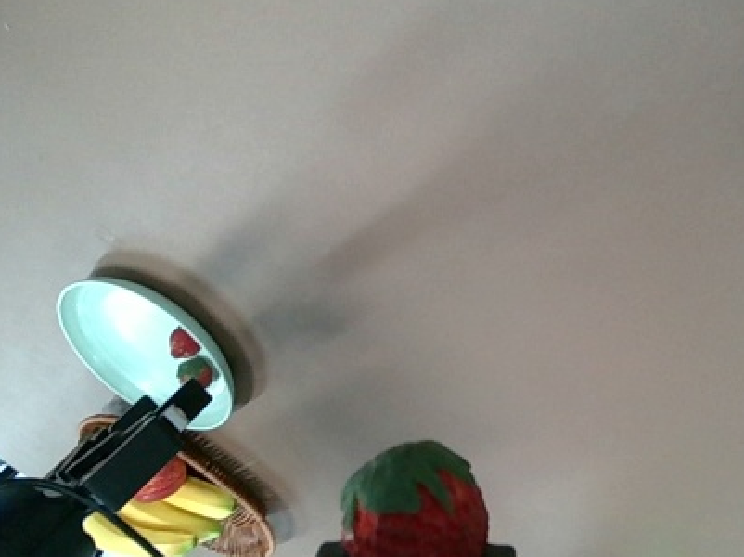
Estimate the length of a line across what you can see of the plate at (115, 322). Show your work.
True span ~ 18.9 cm
Edge pixels: (61, 293), (231, 406)
Apparent span = sqrt((231 - 61)**2 + (406 - 293)**2) = 204 px
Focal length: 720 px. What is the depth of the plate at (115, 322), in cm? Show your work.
Depth = focal length * true span / apparent span = 720 * 18.9 / 204 = 66.7 cm
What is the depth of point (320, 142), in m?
0.479
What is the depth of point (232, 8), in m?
0.435
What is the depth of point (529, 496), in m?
0.665
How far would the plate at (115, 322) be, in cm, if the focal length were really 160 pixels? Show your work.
Depth = focal length * true span / apparent span = 160 * 18.9 / 204 = 14.8 cm
